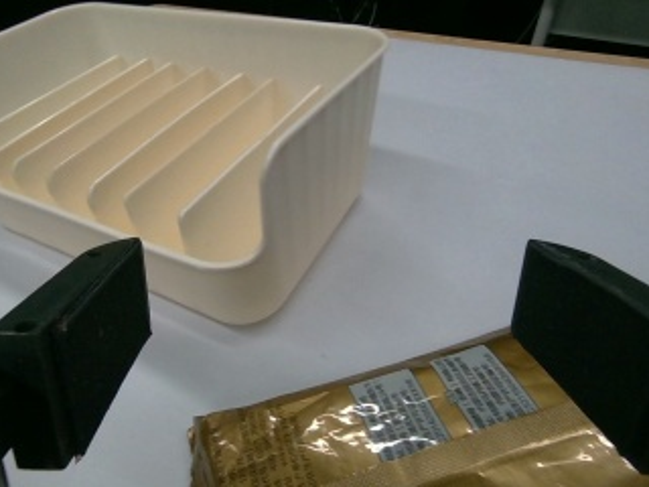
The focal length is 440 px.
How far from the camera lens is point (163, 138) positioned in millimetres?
217

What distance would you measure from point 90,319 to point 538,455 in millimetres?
133

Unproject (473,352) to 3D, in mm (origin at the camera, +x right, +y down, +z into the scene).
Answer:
(54, 40, 165)

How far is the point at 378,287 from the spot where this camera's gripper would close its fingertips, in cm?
11.2

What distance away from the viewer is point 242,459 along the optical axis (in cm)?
14.1

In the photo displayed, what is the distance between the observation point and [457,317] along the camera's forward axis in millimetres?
207

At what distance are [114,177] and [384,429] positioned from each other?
0.157m

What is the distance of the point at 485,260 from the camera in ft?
0.758

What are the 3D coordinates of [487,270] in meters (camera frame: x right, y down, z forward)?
(0.081, 0.014, 0.226)

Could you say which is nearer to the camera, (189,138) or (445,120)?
(189,138)

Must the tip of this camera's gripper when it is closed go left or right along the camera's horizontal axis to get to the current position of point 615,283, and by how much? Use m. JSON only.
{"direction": "right", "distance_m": 0.049}

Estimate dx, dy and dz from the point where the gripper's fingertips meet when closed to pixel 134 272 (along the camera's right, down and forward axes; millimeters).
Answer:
(-38, -1, -28)

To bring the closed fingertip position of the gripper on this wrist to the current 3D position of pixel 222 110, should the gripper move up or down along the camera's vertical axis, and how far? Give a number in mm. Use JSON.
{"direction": "up", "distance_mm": 82}

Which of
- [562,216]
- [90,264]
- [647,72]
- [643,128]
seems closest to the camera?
[90,264]

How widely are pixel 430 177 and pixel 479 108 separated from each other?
0.098m

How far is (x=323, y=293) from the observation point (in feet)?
0.718

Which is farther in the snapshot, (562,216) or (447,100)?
(447,100)

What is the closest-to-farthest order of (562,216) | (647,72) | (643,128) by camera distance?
1. (562,216)
2. (643,128)
3. (647,72)

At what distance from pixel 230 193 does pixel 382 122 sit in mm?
179

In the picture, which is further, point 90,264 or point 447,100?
point 447,100

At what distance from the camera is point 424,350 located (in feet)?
0.641

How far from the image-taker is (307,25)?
9.05 inches

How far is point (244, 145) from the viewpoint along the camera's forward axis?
0.788 ft

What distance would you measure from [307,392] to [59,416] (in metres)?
0.106

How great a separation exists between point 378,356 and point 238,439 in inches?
2.85

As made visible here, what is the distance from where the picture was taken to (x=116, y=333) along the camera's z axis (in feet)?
0.252

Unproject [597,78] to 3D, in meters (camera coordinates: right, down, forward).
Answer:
(0.217, -0.132, 0.368)
